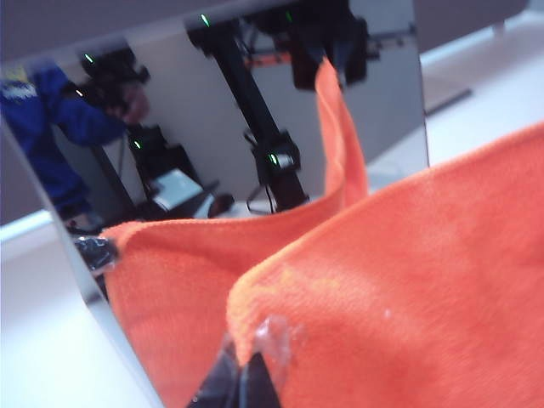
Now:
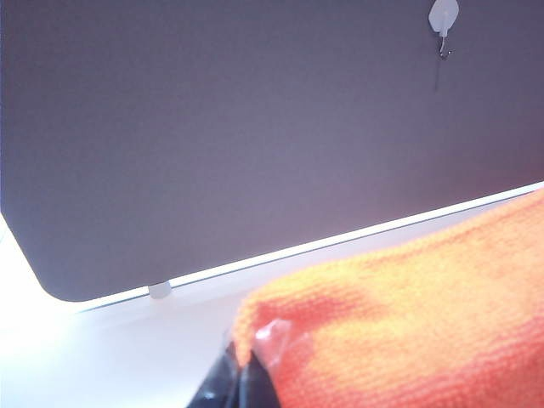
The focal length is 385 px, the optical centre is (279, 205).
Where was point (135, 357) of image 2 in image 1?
out of view
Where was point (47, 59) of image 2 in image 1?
out of view
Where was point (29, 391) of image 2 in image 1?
out of view
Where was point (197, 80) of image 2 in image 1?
out of view
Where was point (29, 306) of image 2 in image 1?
out of view
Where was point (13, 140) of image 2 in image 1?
out of view
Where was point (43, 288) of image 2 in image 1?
out of view
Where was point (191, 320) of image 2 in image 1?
[3, 272]
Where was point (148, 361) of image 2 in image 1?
out of view
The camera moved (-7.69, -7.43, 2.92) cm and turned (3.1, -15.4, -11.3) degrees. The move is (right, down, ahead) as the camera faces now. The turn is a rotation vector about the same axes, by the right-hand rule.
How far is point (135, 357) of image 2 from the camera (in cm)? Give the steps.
Same point in image 1: out of view, so can't triangulate
Depth by eye ≈ 36.4 cm
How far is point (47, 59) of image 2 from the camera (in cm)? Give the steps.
Same point in image 1: out of view, so can't triangulate
Depth by eye ≈ 27.8 cm
